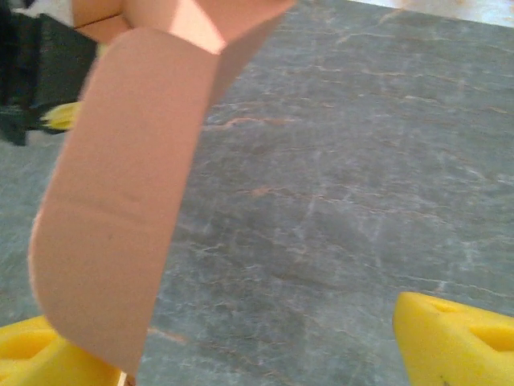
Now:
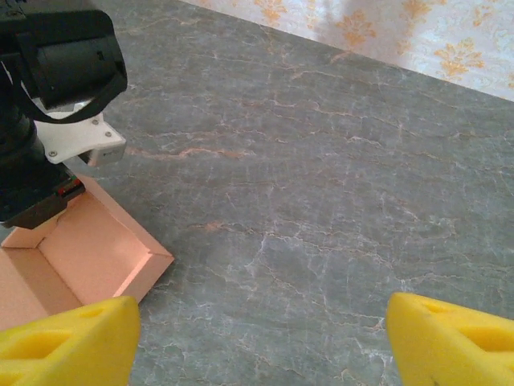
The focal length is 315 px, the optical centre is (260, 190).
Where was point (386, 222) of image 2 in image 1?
[446, 182]
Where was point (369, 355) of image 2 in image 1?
hidden
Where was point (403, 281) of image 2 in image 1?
[467, 244]
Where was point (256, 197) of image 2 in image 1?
[303, 162]
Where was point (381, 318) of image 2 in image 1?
[442, 283]
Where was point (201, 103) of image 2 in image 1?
[245, 74]
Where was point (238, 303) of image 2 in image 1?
[287, 265]
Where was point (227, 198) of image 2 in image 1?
[273, 164]
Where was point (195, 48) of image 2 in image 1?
hidden
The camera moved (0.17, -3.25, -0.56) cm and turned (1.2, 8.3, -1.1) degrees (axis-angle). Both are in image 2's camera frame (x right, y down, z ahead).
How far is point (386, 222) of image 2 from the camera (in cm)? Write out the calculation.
Same point in image 1: (446, 182)
Lens distortion: small
Without the rotation = (446, 182) rotated by (-1.2, -8.3, 1.1) degrees = (389, 192)
Parallax in y = 192 - 222 = -30 px
Pixels from centre = 192 - 190 = 2 px
Depth = (focal length · move down - pixels from centre · move ahead) / parallax = (315 · (-3.25) - 2 · (-0.56)) / (-30) = (-1023.75 - (-1.12)) / (-30) = -1022.63 / (-30) = 34.1 cm
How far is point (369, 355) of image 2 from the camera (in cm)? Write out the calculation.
Same point in image 1: hidden, so can't triangulate
Estimated depth ≈ 28.0 cm
